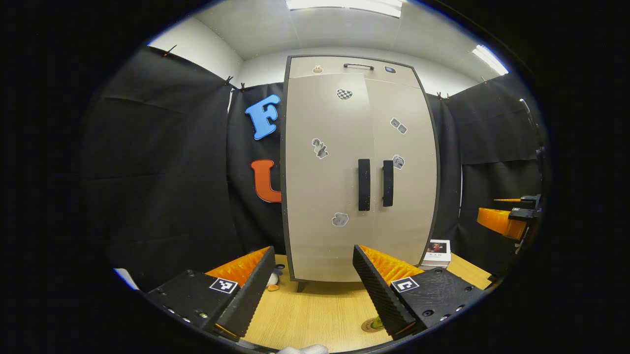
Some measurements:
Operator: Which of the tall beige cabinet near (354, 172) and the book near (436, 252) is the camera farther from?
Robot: Probably the book.
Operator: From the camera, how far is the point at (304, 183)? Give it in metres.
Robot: 0.414 m or so.
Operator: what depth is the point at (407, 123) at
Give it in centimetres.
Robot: Maybe 38.2 cm.
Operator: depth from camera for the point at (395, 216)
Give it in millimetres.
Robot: Depth: 398 mm.
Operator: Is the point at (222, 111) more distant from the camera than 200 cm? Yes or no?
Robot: no
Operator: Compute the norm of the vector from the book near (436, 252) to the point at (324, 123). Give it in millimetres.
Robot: They're about 793 mm apart.
